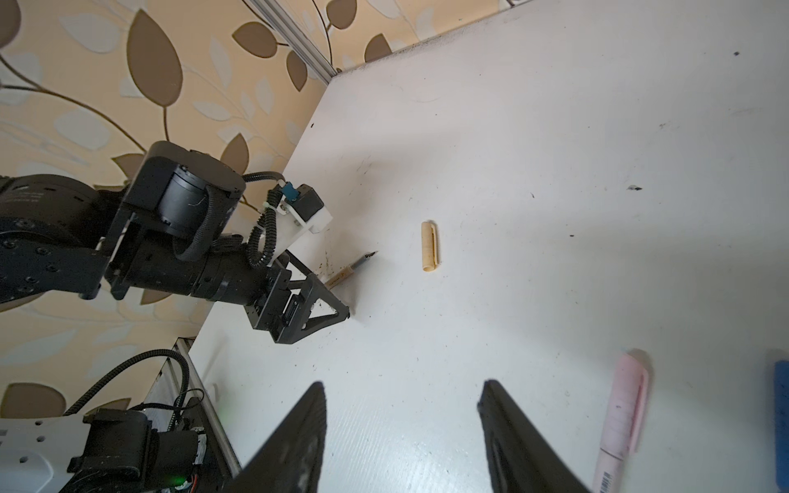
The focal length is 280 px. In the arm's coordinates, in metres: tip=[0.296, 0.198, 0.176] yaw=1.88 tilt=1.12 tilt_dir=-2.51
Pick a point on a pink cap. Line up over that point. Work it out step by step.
Pink cap: pixel (631, 377)
Going straight down, the gripper lands at: (520, 410)
Error right in the image ≈ 0.077 m
Error up in the image ≈ 0.016 m
Image right, in the arm's axes = (cos(yaw), sin(yaw)) = (cos(1.88), sin(1.88)) = (-0.304, 0.953)
Image up, in the arm's axes = (-sin(yaw), cos(yaw)) = (-0.953, -0.304)
Move = error right * image right + error up * image up = 0.077 * (-0.304, 0.953) + 0.016 * (-0.953, -0.304) = (-0.039, 0.069) m
New position = tip + move = (0.296, 0.198) + (-0.039, 0.069) = (0.257, 0.267) m
Distance to move = sqrt((-0.039)^2 + 0.069^2) = 0.079 m
Already lined up (within 0.02 m)? 0.079 >= 0.02, so no
